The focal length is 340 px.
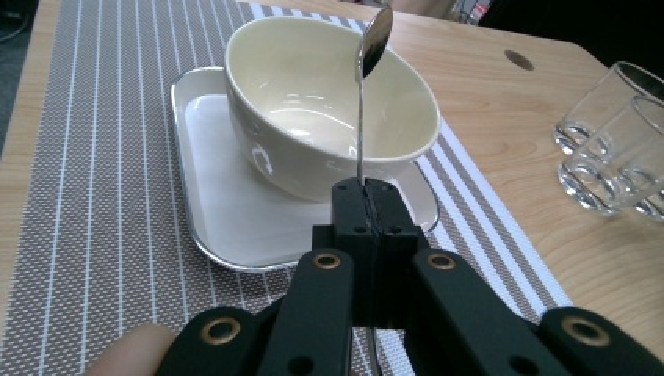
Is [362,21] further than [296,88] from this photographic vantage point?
Yes

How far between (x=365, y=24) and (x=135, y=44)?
0.254m

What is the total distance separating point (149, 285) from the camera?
15.4cm

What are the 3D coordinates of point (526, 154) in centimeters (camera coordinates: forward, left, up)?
(33.2, -19.4, 3.2)

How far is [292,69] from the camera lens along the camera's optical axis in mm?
219

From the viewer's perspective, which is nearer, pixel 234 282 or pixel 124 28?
pixel 234 282

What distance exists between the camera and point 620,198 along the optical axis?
0.289 m

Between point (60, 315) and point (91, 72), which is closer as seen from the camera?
point (60, 315)

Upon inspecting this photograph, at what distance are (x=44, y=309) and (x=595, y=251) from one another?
359 mm

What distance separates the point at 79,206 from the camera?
166 millimetres

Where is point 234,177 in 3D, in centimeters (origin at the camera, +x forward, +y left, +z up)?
(20.4, 5.8, 0.6)

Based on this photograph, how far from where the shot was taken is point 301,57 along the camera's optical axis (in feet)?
0.714

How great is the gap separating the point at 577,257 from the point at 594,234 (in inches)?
1.77

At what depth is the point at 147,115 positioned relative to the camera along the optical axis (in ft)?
0.703

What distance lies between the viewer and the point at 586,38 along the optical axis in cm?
120.4

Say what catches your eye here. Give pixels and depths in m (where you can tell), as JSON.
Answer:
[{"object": "metal spoon", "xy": [373, 41]}, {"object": "small white square tray", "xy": [227, 218], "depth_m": 0.186}, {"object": "cream bowl", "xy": [313, 124], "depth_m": 0.238}]

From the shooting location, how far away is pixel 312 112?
0.240 meters

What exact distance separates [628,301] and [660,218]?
0.464 ft
